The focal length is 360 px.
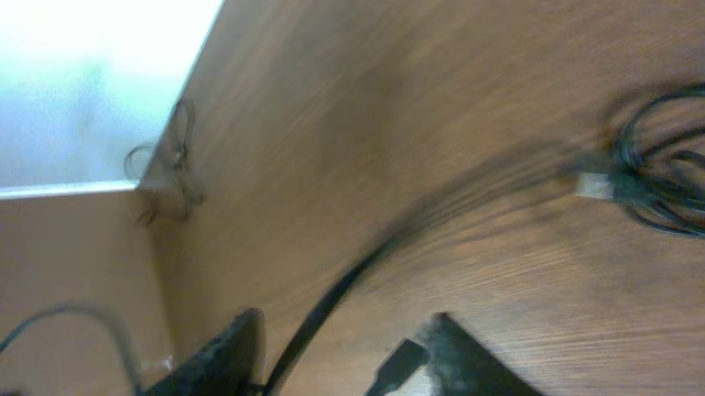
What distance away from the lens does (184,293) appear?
686 millimetres

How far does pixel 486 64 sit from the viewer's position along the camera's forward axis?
22.6 centimetres

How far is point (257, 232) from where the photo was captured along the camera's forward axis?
1.507ft

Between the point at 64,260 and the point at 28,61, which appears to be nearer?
the point at 28,61

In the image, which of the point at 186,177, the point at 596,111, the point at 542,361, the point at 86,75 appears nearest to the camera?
the point at 596,111

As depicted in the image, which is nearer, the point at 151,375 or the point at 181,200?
the point at 181,200

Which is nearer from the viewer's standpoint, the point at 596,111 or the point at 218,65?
the point at 596,111

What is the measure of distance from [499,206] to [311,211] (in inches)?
7.77

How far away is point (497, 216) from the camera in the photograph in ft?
0.752

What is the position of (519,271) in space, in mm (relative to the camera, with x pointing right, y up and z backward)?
(106, -46, -221)

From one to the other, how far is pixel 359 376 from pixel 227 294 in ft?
0.924

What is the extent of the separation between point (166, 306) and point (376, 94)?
72.0 cm

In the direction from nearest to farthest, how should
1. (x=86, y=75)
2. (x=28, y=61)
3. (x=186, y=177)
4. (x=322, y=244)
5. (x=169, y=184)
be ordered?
1. (x=322, y=244)
2. (x=28, y=61)
3. (x=86, y=75)
4. (x=186, y=177)
5. (x=169, y=184)

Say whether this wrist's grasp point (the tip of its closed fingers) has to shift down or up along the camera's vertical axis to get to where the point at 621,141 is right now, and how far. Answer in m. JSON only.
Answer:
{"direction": "up", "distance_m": 0.063}

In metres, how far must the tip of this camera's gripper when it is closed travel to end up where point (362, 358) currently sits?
0.265

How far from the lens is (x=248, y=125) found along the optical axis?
1.487ft

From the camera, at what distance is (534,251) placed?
0.702ft

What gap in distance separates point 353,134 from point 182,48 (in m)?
0.374

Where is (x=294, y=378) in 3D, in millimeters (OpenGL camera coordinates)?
(-65, -216, -424)

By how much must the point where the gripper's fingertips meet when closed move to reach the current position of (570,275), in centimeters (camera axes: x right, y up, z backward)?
(12.5, -0.9, -10.6)

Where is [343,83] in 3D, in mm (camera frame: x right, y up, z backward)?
(-6, 103, -321)

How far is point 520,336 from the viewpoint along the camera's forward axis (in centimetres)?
22.4

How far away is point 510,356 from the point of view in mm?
230

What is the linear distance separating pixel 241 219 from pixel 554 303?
0.387 meters

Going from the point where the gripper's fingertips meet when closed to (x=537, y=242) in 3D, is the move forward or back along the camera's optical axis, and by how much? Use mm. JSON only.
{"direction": "forward", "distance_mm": 118}

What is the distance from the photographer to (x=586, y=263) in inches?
7.67

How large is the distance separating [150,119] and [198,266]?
290mm
